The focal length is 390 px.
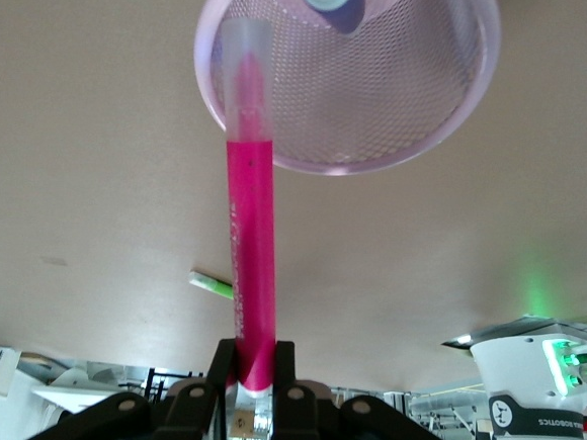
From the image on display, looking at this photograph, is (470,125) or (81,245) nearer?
(470,125)

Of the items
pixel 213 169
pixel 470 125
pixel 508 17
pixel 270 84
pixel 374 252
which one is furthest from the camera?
pixel 374 252

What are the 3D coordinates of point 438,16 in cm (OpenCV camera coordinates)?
(6.6, -9.2, 17.7)

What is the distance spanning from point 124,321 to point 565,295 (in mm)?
680

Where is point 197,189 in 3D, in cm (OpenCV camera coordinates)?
(-8.3, -2.6, 33.7)

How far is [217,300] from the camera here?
0.57m

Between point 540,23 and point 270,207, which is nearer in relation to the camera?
point 270,207

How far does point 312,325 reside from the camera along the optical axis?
64.8cm

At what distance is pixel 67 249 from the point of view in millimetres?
453

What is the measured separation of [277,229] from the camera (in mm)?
387

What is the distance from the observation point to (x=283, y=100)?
0.19 meters

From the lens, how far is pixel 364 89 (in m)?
0.20

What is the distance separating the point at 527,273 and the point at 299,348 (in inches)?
18.43

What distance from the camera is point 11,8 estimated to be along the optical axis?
204 millimetres

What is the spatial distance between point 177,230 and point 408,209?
227 millimetres

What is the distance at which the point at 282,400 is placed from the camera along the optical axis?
0.11 m

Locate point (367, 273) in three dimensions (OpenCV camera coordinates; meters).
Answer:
(0.088, 0.063, 0.465)

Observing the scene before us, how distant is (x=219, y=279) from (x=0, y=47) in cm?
33.9

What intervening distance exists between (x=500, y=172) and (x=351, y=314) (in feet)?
1.15

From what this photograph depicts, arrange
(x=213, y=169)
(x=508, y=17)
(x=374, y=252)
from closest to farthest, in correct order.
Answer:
(x=508, y=17)
(x=213, y=169)
(x=374, y=252)

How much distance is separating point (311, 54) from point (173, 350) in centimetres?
81.7

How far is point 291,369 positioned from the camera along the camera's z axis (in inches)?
5.27

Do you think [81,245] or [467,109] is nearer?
[467,109]
